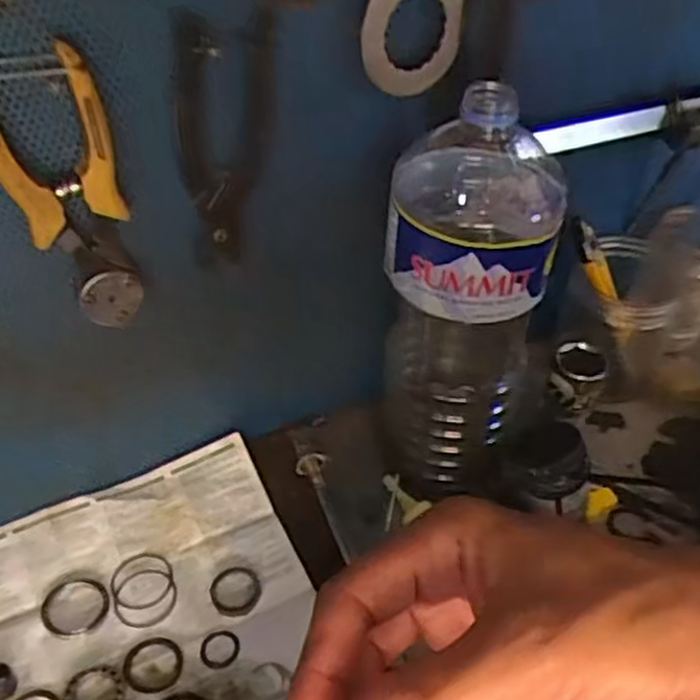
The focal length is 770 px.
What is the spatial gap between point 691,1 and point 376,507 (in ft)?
1.434

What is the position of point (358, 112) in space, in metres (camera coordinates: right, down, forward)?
(0.005, -0.144, 0.470)

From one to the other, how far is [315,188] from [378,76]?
0.078 meters

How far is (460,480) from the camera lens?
0.581m

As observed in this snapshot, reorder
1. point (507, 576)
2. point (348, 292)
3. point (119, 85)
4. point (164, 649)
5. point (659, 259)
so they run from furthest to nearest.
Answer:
point (659, 259)
point (348, 292)
point (164, 649)
point (119, 85)
point (507, 576)

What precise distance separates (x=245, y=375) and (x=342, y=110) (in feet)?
0.754

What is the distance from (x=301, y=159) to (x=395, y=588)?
0.308 meters

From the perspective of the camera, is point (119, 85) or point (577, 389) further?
point (577, 389)

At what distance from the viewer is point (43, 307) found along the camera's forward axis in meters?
0.545

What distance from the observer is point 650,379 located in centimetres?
68.3

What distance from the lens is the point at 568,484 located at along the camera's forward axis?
0.537 metres

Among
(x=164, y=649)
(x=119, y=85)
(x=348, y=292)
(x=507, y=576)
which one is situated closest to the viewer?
(x=507, y=576)

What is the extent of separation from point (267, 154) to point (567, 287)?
0.327 meters

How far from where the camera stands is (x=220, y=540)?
1.830 ft

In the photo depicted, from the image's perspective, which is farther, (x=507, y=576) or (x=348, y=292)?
(x=348, y=292)

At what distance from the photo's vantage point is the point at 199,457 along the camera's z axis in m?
0.593

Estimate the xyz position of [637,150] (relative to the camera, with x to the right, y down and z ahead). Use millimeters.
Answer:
(217, -150, 580)

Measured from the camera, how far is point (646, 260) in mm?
679

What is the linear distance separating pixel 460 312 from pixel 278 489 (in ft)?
0.719

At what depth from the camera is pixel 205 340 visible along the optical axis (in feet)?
1.892

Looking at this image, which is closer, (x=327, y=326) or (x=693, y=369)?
(x=327, y=326)

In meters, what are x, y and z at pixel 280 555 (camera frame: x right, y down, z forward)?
(-0.050, 0.146, 0.549)

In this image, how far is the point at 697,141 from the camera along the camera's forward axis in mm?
567
